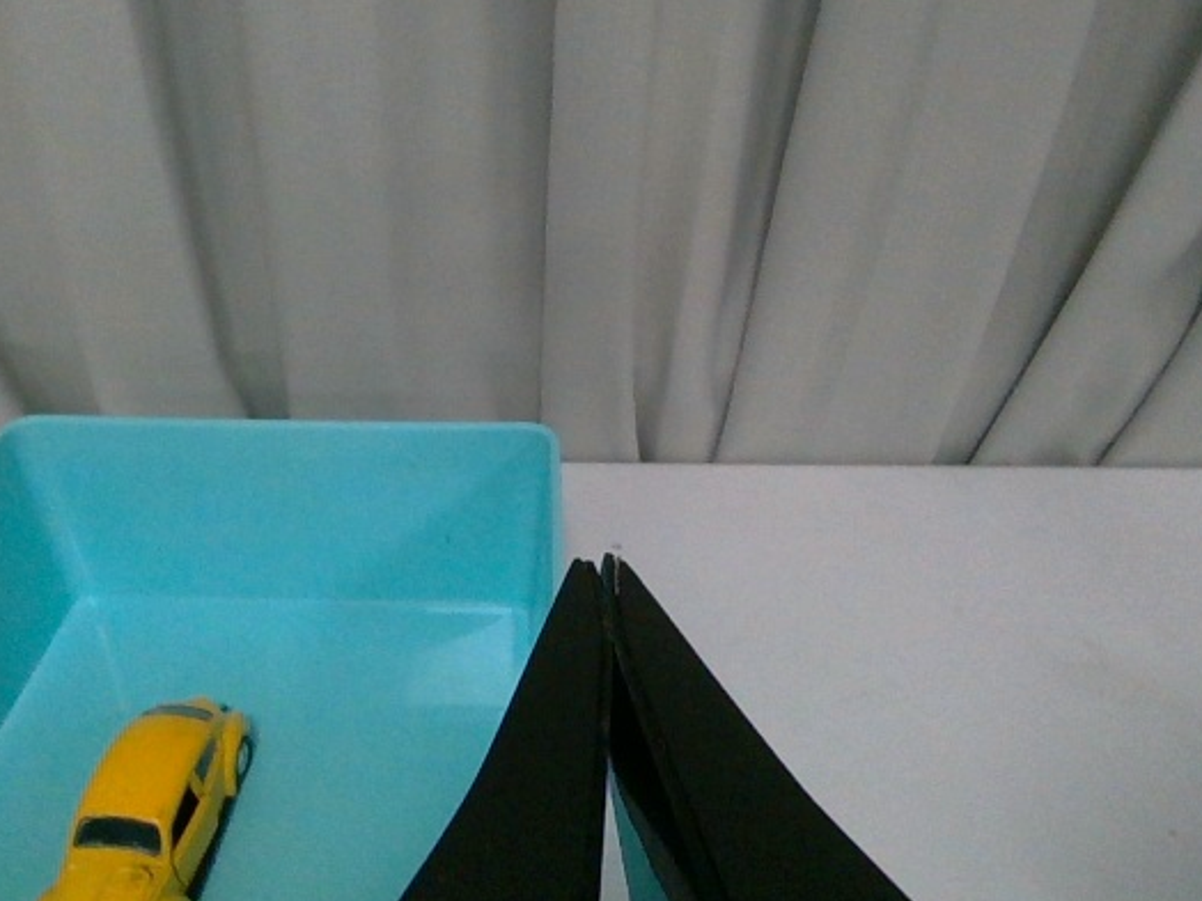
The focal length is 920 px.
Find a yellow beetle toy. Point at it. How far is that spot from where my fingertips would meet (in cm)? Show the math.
Where the fingertips would meet: at (579, 566), depth ≈ 10.2 cm
Yellow beetle toy: at (152, 801), depth ≈ 30.3 cm
Forward = object depth − fingertip depth = 30.3 − 10.2 = 20.1 cm
Right of the fingertips ≈ -12.4 cm
Down from the fingertips ≈ 12.1 cm
Straight-line distance = √(forward² + right² + down²) = √(20.1² + (-12.4)² + 12.1²) = 26.5 cm
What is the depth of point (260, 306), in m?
0.49
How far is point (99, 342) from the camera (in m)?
0.49
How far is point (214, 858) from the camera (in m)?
0.33
